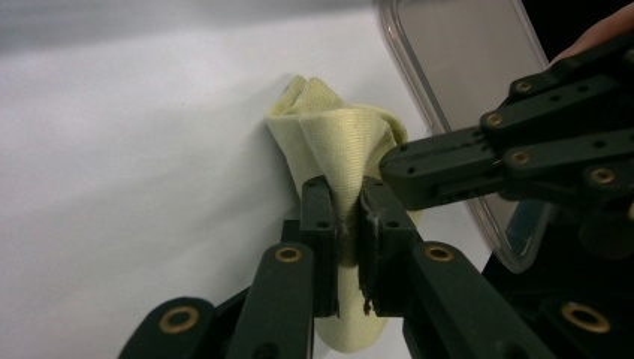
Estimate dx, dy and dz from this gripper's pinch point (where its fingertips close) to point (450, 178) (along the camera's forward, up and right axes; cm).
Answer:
(0.7, 0.8, 4.0)

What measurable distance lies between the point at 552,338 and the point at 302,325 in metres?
0.039

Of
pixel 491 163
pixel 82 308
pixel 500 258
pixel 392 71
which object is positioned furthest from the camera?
pixel 500 258

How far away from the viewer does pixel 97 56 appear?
106 millimetres

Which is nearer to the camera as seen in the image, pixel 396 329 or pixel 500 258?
pixel 396 329

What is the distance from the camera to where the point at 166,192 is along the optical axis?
0.111 meters

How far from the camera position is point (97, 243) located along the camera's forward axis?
0.096 metres

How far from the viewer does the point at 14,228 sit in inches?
3.37

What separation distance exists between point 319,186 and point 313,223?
0.022 metres

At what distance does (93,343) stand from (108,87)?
7.8 centimetres

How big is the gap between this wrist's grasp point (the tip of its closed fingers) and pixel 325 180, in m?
0.016

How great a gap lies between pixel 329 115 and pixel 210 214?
0.059 metres

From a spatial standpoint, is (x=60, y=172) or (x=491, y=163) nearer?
(x=60, y=172)

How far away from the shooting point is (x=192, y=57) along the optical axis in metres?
0.127

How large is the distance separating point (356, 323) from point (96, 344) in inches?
2.97

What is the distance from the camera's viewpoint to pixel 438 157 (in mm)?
123

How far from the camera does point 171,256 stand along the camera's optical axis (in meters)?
0.108

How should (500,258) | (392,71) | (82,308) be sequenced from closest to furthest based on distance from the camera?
(82,308) → (392,71) → (500,258)

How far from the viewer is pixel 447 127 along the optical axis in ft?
0.752

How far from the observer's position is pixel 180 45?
0.125 metres

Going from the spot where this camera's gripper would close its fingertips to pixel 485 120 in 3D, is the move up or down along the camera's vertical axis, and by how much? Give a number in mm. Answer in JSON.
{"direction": "up", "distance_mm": 31}

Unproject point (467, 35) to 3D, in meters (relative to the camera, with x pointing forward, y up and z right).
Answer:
(0.283, 0.127, 0.132)

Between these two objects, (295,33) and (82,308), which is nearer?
(82,308)

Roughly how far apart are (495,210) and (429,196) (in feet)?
0.510

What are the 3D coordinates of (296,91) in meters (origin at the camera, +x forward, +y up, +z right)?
(0.148, 0.040, -0.009)

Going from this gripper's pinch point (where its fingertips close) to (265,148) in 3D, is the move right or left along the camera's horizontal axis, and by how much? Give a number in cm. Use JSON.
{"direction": "left", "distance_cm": 3.2}

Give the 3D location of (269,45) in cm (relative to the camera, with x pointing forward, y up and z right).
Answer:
(15.2, 6.3, -2.2)
